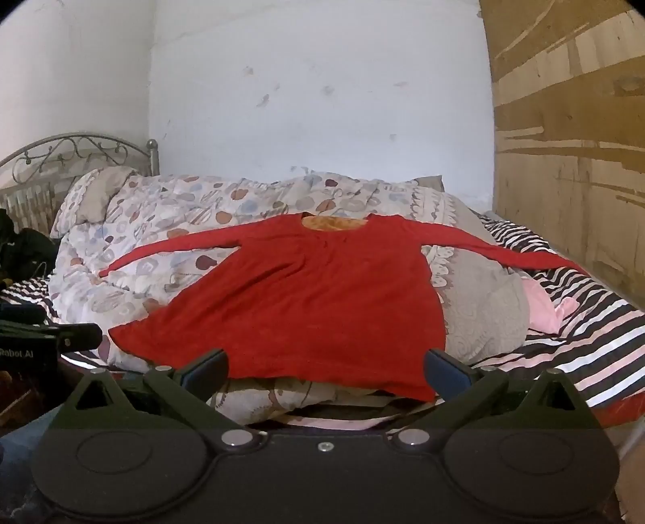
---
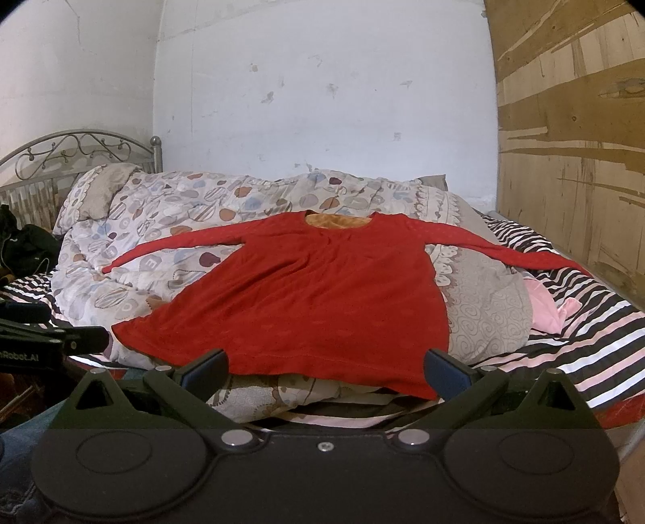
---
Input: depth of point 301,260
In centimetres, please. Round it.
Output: 49 cm
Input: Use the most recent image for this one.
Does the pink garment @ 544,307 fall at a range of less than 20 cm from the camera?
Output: Nope
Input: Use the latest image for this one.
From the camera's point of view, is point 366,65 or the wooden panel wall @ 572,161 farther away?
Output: Point 366,65
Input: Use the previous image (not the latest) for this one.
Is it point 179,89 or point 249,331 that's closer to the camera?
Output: Point 249,331
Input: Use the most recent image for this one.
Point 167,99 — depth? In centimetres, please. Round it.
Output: 171 cm
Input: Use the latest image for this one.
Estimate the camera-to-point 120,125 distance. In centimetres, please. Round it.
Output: 147 cm
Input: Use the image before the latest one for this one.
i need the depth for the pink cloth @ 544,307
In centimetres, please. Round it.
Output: 36 cm
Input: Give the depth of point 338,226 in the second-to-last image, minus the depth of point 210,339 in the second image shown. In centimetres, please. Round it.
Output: 38 cm
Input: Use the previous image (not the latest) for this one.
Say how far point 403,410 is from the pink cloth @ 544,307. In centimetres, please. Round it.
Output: 27 cm
